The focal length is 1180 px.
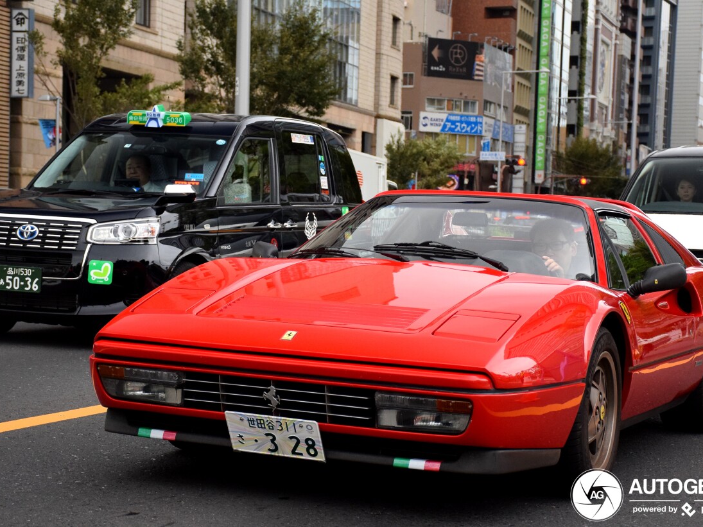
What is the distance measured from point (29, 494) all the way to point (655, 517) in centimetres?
236

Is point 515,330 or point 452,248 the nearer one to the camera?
point 515,330

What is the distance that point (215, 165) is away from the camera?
963 cm

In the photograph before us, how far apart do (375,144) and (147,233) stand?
52.1m

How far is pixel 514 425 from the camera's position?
155 inches

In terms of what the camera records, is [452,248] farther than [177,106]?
No

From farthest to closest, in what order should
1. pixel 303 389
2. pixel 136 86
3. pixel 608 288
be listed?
1. pixel 136 86
2. pixel 608 288
3. pixel 303 389

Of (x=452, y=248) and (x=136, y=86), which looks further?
(x=136, y=86)

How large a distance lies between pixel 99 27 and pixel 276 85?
18.1 ft

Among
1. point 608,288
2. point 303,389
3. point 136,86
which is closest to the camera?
point 303,389

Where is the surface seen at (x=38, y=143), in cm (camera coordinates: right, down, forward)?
(-779, -299, 2943)

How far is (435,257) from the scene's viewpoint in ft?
17.0

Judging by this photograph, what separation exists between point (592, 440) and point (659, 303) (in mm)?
1112

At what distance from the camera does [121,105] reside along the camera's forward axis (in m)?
24.3

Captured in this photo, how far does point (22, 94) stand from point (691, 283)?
2409cm

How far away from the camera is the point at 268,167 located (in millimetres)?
10287

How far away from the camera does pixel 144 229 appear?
28.8ft

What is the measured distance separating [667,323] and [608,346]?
0.98 metres

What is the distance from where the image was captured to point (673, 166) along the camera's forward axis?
1265 centimetres

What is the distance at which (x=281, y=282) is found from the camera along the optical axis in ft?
15.6

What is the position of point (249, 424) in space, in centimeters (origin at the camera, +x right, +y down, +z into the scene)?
(-35, 56, 410)

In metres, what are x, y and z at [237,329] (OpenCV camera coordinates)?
(-0.41, 0.24, 4.22)

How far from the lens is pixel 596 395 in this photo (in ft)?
15.1
